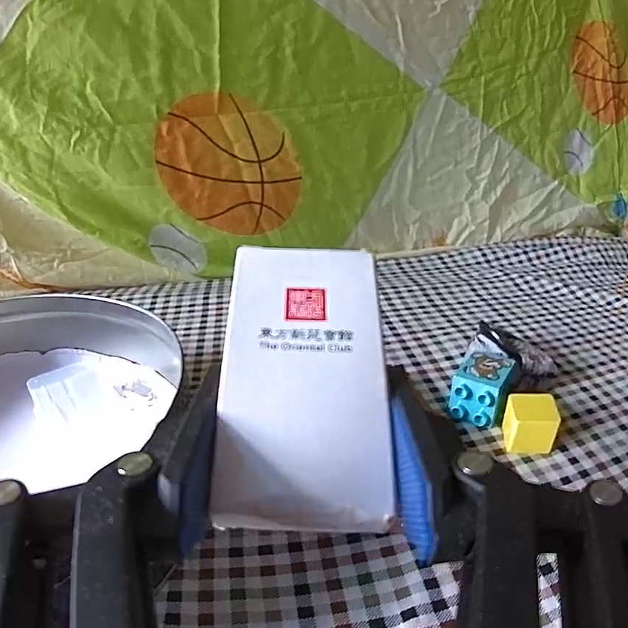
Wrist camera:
Prompt: Tell me how wide the white box near column 303, row 421 is. [inches] Use a full sentence.
Response: The width of the white box near column 303, row 421 is 1.6 inches.

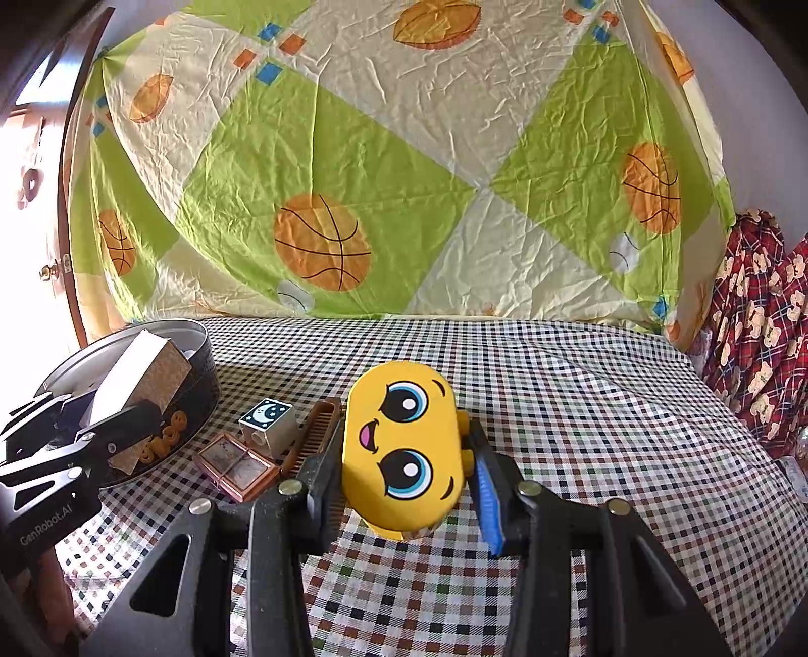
Prompt: Tell me how wide the yellow face block near column 402, row 464 is. [inches] Use a full sentence.
Response: The width of the yellow face block near column 402, row 464 is 1.5 inches.

